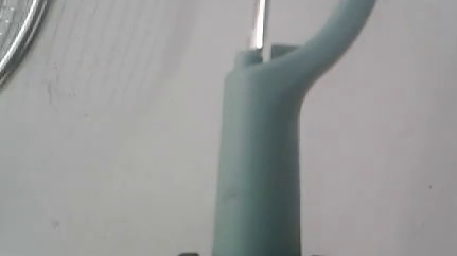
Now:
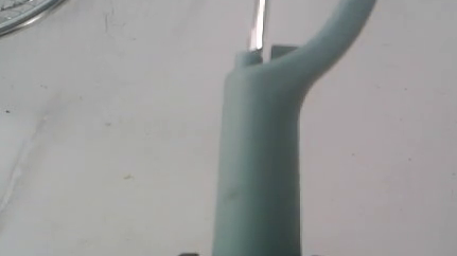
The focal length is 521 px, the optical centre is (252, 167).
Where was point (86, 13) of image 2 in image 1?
[23, 80]
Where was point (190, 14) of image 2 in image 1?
[154, 83]
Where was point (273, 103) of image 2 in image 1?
moved
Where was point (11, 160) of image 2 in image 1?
out of view
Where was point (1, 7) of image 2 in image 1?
out of view
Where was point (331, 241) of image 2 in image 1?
out of view
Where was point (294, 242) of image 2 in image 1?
on the gripper
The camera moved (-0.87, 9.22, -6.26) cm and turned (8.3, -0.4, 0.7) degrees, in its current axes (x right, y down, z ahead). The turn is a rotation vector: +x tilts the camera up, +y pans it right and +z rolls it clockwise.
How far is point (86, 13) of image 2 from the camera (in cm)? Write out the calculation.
In image 1: (23, 80)
Lens distortion: small
Without the rotation = (23, 80) rotated by (-8.3, 0.4, -0.7) degrees = (30, 159)
Parallax in y = 159 - 13 = 146 px
Pixels from centre = 159 - 167 = -8 px
Depth = (focal length · move down - pixels from centre · move ahead) / parallax = (521 · 9.22 - (-8) · (-6.26)) / 146 = (4803.62 - 50.08) / 146 = 4753.54 / 146 = 32.6 cm
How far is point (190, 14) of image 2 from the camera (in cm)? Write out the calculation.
In image 1: (154, 83)
Lens distortion: small
Without the rotation = (154, 83) rotated by (-8.3, 0.4, -0.7) degrees = (158, 160)
Parallax in y = 160 - 14 = 146 px
Pixels from centre = 160 - 167 = -7 px
Depth = (focal length · move down - pixels from centre · move ahead) / parallax = (521 · 9.22 - (-7) · (-6.26)) / 146 = (4803.62 - 43.82) / 146 = 4759.8 / 146 = 32.6 cm
